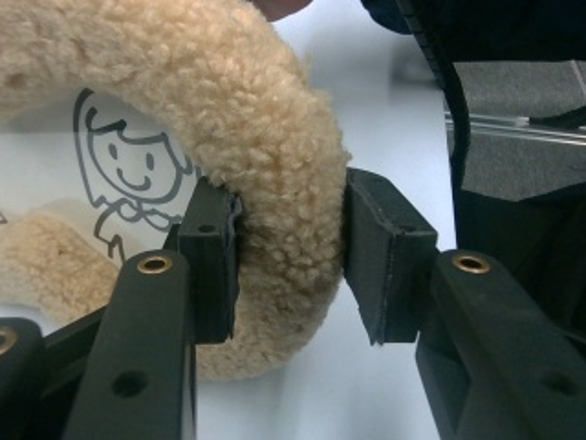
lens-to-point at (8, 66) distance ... 9 cm
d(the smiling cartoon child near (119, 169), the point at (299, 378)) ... 10 cm
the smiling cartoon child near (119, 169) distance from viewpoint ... 11 cm
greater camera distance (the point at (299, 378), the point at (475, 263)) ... The point at (299, 378)
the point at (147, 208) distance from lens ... 11 cm
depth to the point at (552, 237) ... 28 cm
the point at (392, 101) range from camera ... 26 cm
